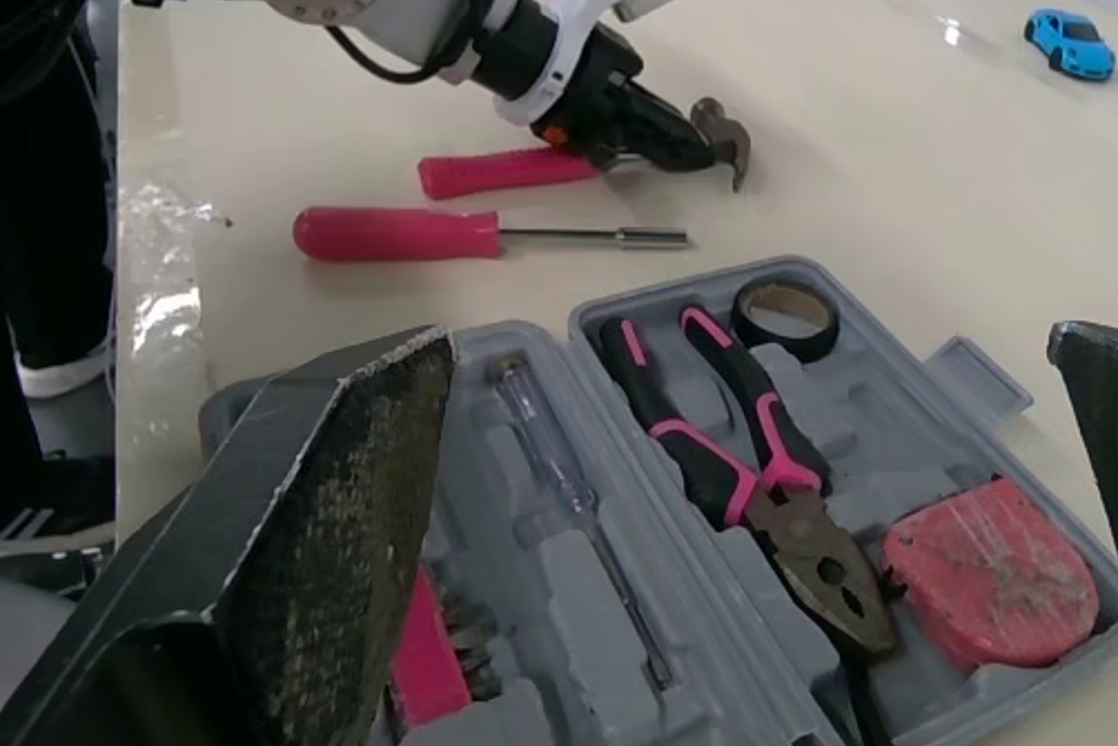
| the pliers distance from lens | 28.4 cm |
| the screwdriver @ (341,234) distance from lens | 37.6 cm |
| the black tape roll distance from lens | 36.6 cm |
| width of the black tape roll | 4.4 cm |
